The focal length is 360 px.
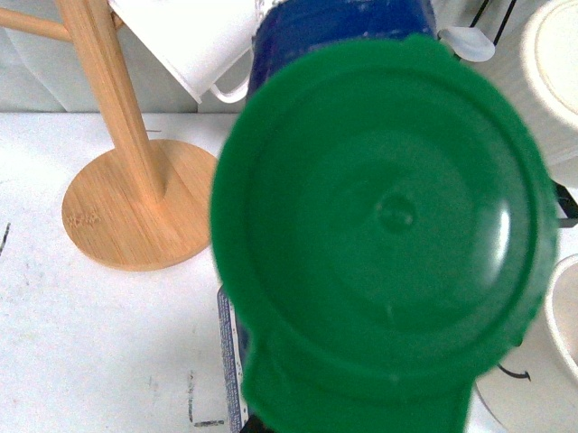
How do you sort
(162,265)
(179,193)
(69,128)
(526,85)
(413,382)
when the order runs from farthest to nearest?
(69,128) → (179,193) → (162,265) → (526,85) → (413,382)

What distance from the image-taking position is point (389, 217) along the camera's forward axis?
59 mm

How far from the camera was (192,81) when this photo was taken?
0.19 meters

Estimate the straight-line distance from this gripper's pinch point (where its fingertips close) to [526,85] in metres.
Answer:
0.15

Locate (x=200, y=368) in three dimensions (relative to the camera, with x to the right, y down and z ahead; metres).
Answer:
(-0.054, 0.088, 0.217)

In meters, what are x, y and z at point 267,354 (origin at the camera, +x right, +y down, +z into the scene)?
(-0.003, 0.020, 0.054)

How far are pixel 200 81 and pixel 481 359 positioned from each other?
186 millimetres

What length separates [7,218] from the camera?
0.879 ft

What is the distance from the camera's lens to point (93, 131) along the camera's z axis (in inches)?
13.07

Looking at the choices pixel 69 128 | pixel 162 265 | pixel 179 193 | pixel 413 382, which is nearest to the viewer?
pixel 413 382

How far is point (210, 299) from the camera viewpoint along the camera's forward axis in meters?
0.24

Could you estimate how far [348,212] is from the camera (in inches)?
2.34

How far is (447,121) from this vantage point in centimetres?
5.8

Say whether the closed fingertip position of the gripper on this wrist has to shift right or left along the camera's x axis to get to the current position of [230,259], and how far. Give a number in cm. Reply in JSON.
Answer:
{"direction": "left", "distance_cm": 1.8}

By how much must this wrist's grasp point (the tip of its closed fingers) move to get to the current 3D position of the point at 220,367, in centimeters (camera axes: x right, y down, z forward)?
(-5.0, 6.7, 11.6)

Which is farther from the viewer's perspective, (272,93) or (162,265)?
(162,265)

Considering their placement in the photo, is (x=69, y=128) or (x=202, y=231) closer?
(x=202, y=231)

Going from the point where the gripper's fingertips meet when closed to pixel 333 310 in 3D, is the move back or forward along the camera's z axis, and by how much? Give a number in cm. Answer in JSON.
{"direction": "back", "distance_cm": 4.5}

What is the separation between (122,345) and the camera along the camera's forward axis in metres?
0.22

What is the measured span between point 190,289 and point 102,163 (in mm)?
131

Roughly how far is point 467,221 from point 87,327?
238 millimetres

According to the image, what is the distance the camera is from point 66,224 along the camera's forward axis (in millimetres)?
254

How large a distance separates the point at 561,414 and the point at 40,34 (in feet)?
0.97

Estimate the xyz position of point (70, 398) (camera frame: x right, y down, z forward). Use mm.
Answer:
(-123, 99, 201)

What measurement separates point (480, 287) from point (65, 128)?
1.230 feet

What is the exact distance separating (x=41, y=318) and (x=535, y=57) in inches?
12.18

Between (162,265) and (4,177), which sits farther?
(4,177)
